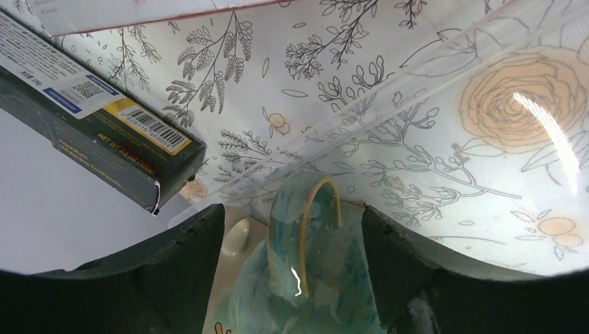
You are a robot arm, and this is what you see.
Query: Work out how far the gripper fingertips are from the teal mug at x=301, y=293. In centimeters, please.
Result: 4.0 centimeters
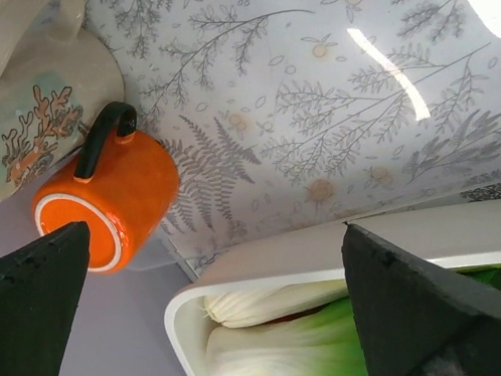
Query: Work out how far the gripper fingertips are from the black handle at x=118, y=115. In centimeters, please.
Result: 18.5 centimeters
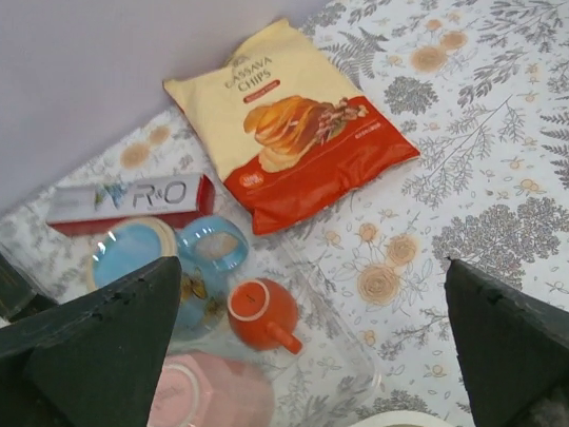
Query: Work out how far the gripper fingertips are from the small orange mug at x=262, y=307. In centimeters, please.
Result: 25.1 centimeters
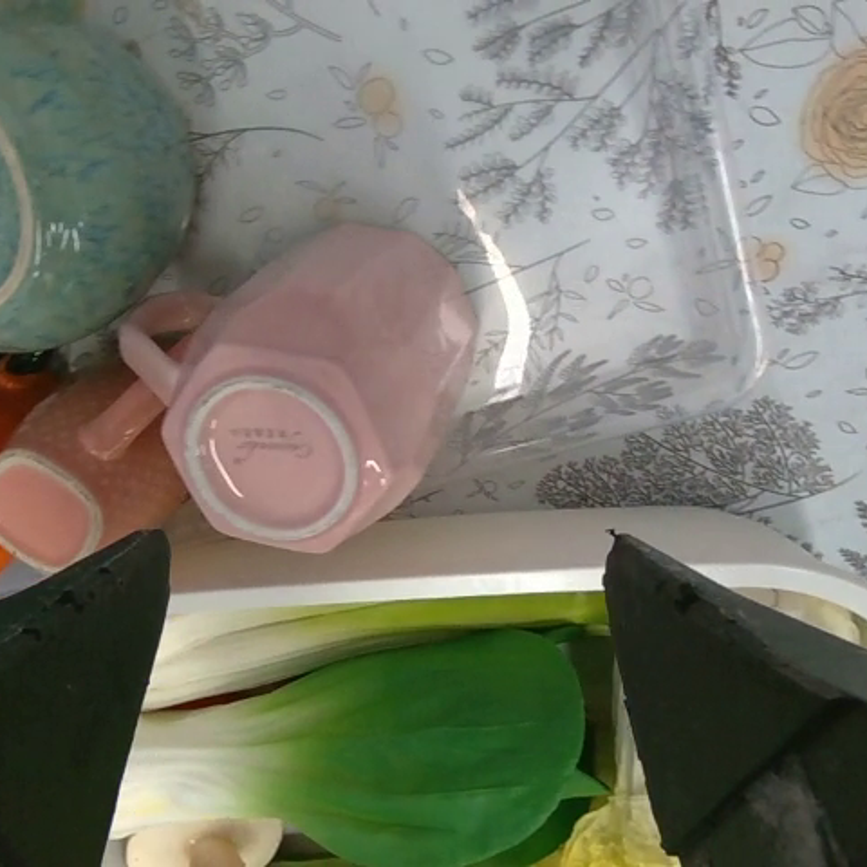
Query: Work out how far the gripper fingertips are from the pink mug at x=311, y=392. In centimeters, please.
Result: 5.5 centimeters
